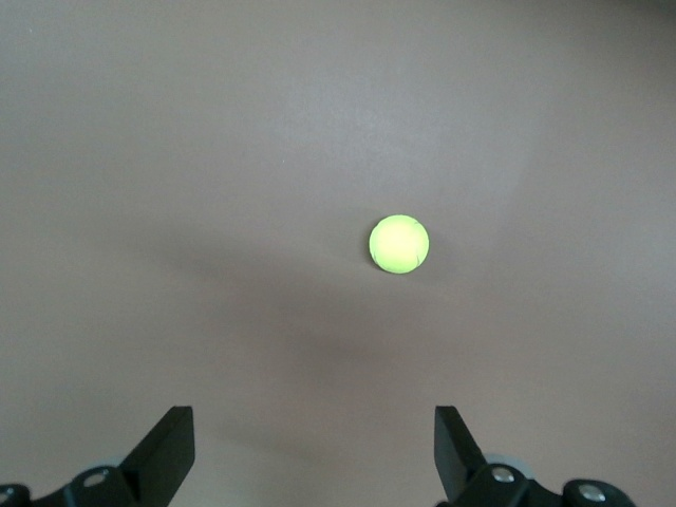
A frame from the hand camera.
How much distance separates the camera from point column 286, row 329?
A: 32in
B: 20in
B
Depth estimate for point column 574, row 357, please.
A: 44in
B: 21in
B
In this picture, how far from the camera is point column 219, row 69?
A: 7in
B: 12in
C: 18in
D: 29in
C
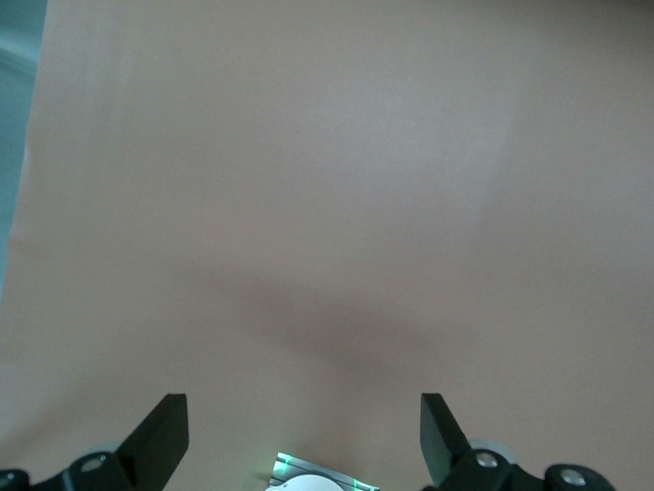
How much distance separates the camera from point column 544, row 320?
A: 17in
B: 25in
B
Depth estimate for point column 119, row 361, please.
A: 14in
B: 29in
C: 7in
B
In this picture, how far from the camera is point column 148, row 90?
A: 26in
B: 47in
A
